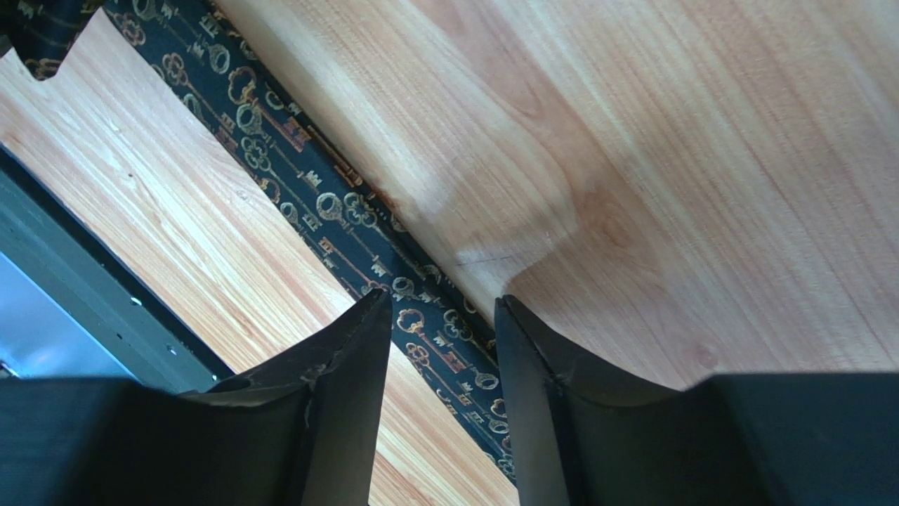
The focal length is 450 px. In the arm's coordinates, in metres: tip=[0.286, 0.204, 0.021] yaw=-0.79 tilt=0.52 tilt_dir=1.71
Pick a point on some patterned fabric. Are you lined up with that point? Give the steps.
Patterned fabric: pixel (179, 32)
Where the gripper would land: (449, 293)
Offset right in the picture: about -0.087 m
Offset up in the picture: about 0.078 m
Picture right, in the arm's axes = (cos(yaw), sin(yaw)) = (cos(-0.79), sin(-0.79)) = (0.704, -0.710)
Picture up, in the arm's axes = (-sin(yaw), cos(yaw)) = (0.710, 0.704)
Move = offset right * picture right + offset up * picture up = -0.087 * (0.704, -0.710) + 0.078 * (0.710, 0.704) = (-0.006, 0.117) m
Target = tip + move = (0.286, 0.204) + (-0.006, 0.117) = (0.280, 0.321) m
Length of the move = sqrt((-0.006)^2 + 0.117^2) = 0.117 m
Lined up (within 0.02 m)? 0.117 >= 0.02, so no
